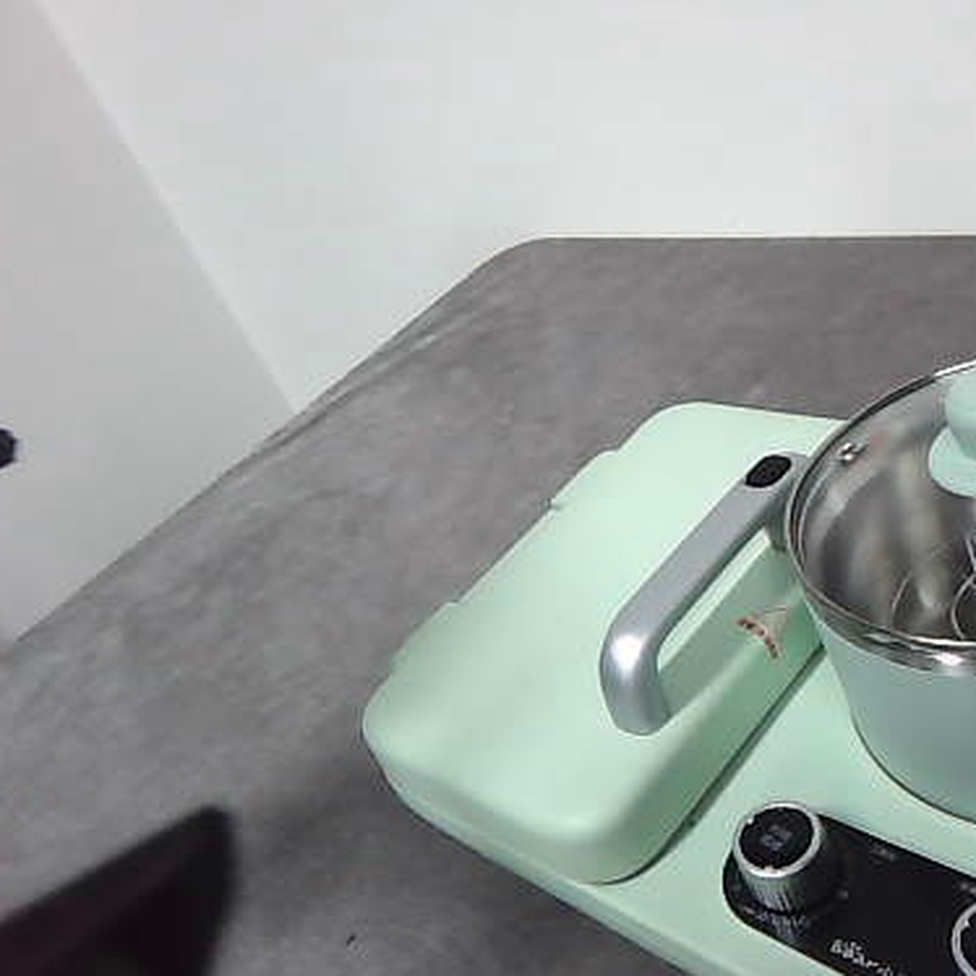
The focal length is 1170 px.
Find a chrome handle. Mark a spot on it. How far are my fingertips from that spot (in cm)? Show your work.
Where the fingertips would meet: pixel (628, 839), depth ≈ 12.3 cm
Chrome handle: pixel (630, 666), depth ≈ 44.1 cm
Forward = object depth - fingertip depth = 44.1 - 12.3 = 31.8 cm
Right of the fingertips ≈ 0.3 cm
Down from the fingertips ≈ 1.2 cm
Straight-line distance = √(forward² + right² + down²) = √(31.8² + 0.3² + 1.2²) = 31.8 cm
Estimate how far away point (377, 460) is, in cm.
90.2
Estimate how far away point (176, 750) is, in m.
0.71
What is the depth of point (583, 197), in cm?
107.3
